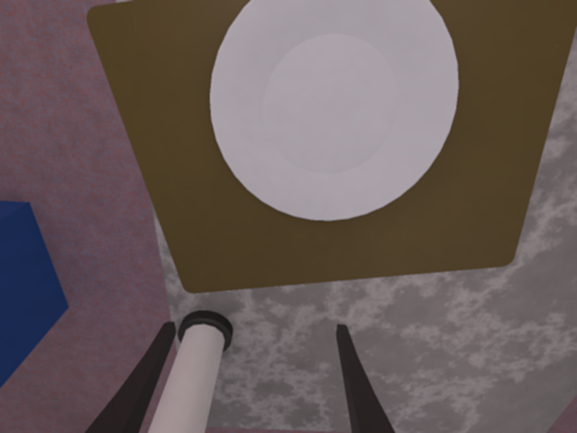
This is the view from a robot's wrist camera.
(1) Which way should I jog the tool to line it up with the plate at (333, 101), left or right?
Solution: right
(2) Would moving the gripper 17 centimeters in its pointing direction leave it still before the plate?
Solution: yes
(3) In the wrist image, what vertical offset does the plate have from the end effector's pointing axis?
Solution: up by 4.9 centimeters
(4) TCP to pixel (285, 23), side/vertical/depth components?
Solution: right by 1.0 centimeters / up by 12.5 centimeters / forward by 28.3 centimeters
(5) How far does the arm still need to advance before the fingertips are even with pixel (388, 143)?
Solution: around 29.2 centimeters
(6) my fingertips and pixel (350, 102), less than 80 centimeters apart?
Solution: yes
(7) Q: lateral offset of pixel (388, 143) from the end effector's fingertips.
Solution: right by 13.4 centimeters
